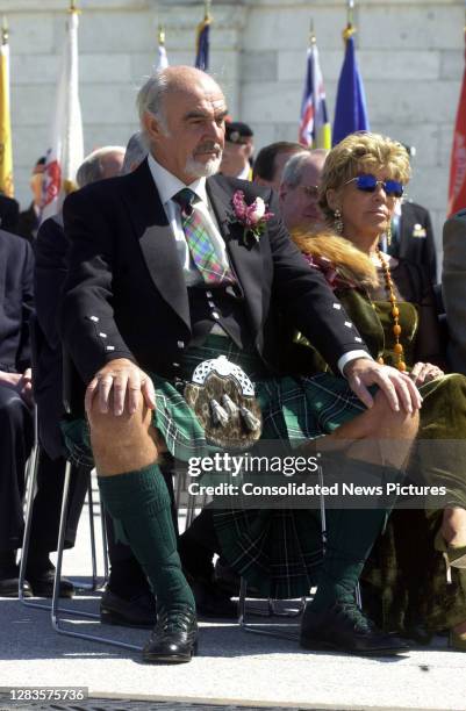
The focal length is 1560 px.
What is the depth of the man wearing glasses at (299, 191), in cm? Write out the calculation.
Endpoints: (303, 151), (299, 231)
True size ≈ 31.4 cm
Size in the image = sqrt((303 - 299)^2 + (231 - 151)^2) = 80 px
Distance = focal length * true size / size in the image = 1560 * 31.4 / 80 = 612.3 cm
